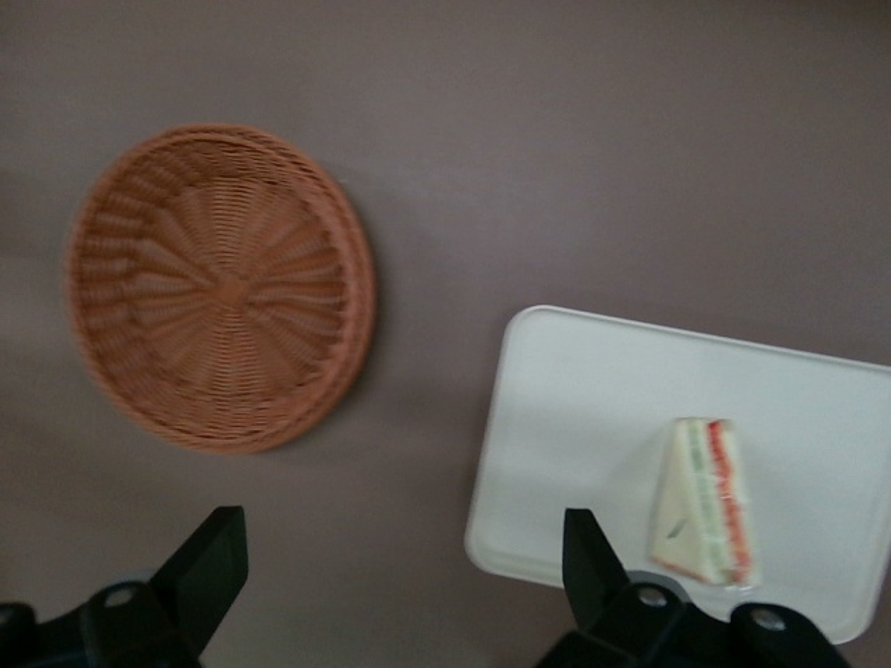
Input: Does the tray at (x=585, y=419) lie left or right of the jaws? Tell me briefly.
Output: The tray at (x=585, y=419)? right.
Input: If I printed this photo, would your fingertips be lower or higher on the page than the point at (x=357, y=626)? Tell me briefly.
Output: The fingertips are higher in the photo.
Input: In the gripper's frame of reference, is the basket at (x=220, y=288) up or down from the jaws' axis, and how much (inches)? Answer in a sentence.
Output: The gripper should go 1.7 inches up.
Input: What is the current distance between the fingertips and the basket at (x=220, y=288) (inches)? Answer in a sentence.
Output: It's 16.7 inches.
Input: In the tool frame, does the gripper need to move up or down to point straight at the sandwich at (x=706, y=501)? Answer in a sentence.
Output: You'd move down.
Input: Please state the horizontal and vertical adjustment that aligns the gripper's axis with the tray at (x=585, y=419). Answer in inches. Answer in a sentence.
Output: Move the gripper 5.6 inches right and 3.1 inches down.
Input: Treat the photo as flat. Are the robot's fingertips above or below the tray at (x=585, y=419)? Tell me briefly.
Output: In the photo, the robot's fingertips are below the tray at (x=585, y=419).
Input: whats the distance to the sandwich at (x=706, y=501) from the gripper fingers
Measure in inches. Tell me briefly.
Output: Around 15.8 inches to the sandwich at (x=706, y=501).
